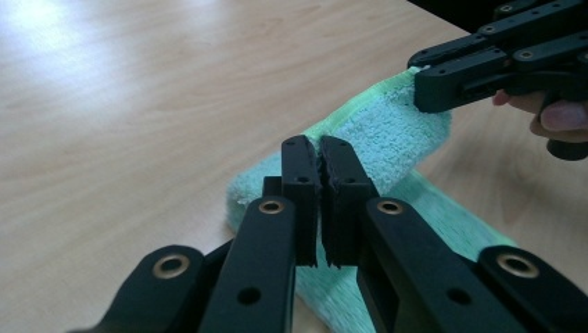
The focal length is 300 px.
Input: i need the depth for the spot at pixel [218, 54]
Output: 10.6in
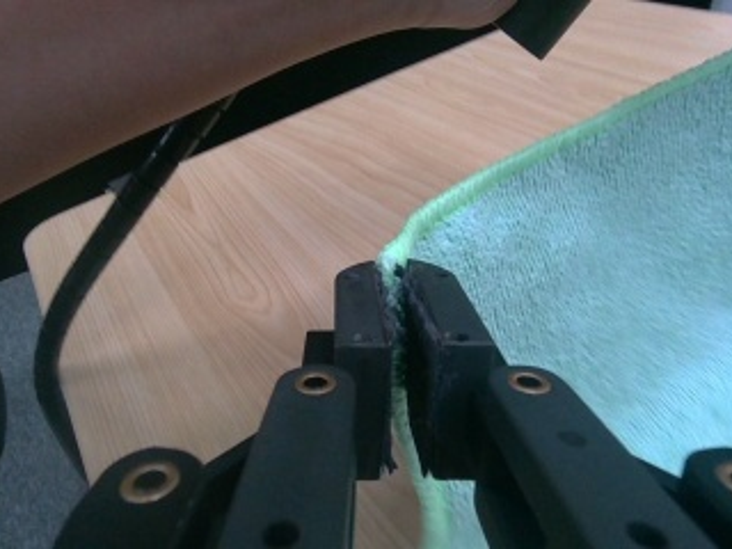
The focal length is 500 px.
Input: i need the depth for the spot at pixel [300, 351]
Output: 9.0in
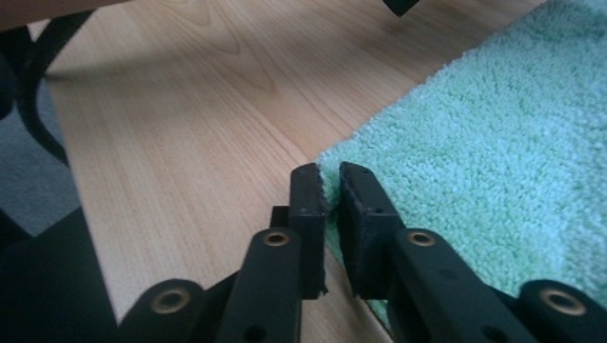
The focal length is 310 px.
Input: i need the depth for the spot at pixel [239, 73]
Output: 6.5in
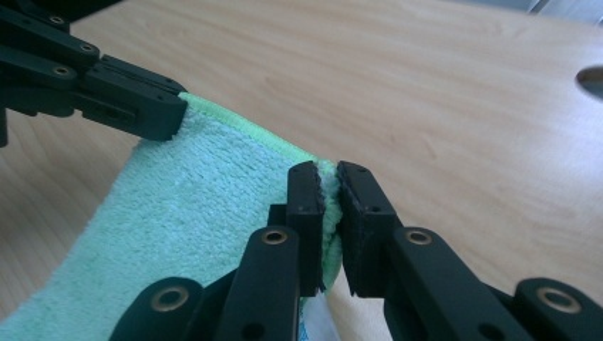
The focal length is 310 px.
Input: i need the depth for the spot at pixel [434, 213]
Output: 6.6in
